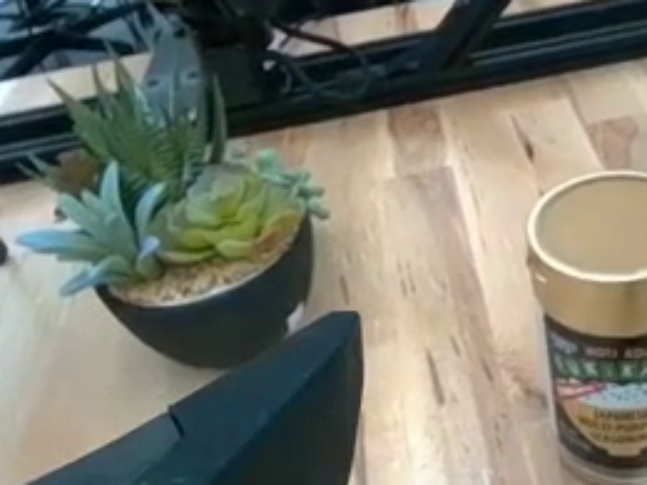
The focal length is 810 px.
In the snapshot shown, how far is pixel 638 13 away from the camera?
57.5 cm

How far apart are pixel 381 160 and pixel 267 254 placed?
178 millimetres

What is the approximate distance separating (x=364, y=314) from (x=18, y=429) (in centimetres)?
16.9

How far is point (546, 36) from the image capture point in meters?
0.59

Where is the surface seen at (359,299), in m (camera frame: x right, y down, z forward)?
(0.020, 0.029, 0.425)

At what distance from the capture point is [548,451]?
32.1cm

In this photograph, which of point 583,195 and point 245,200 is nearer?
point 583,195

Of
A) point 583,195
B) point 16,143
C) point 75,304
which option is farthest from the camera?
point 16,143

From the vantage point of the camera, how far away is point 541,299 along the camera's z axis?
0.26 meters

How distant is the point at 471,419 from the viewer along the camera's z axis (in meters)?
0.34

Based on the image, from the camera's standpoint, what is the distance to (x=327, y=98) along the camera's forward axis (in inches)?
22.80

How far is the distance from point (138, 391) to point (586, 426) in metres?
0.22

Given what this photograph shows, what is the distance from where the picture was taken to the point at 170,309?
0.36m

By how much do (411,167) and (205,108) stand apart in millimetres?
149

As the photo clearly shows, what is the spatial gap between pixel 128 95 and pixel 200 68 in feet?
0.64

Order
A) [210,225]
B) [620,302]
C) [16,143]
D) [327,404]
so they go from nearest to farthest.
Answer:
[327,404] → [620,302] → [210,225] → [16,143]

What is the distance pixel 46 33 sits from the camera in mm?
2649

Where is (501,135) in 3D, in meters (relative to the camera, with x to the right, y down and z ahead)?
(0.116, -0.070, 0.512)

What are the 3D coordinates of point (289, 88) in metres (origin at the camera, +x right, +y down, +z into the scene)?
(-0.022, -0.112, 0.595)

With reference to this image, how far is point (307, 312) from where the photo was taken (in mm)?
426

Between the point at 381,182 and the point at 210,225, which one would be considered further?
the point at 381,182

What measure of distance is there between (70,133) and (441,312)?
0.35 meters

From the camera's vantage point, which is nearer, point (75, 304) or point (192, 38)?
point (75, 304)
